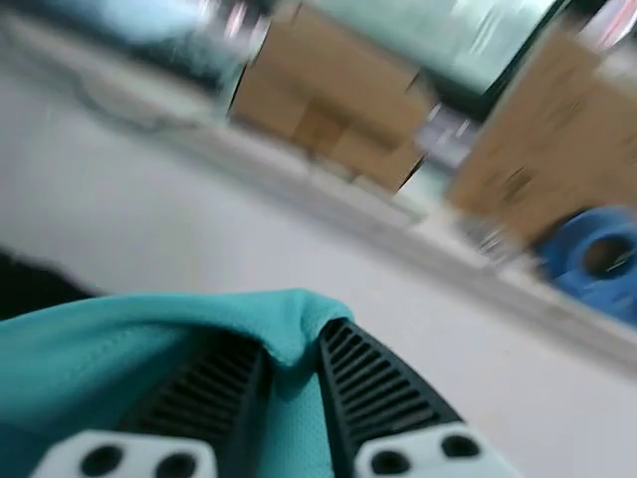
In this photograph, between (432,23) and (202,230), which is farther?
(432,23)

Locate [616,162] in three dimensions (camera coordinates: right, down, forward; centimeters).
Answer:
(36.9, -8.4, 55.2)

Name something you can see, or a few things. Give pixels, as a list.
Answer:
- teal shirt (129, 339)

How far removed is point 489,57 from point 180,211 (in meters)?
0.55

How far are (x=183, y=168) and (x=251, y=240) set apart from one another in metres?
0.12

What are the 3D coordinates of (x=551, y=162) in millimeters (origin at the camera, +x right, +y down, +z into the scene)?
(303, -87, 578)

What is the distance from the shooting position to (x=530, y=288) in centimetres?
59.2

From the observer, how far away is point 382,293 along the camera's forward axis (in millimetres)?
602

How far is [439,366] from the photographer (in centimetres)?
59.8

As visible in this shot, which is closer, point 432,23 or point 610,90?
point 610,90

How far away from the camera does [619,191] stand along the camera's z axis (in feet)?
1.85

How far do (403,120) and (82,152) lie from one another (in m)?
0.39

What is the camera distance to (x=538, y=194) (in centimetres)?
59.9

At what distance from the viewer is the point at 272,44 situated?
0.53 m

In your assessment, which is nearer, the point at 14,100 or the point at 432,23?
the point at 14,100

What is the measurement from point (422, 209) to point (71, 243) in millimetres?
440

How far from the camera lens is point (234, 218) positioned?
0.57 m

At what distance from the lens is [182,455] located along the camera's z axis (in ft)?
0.24
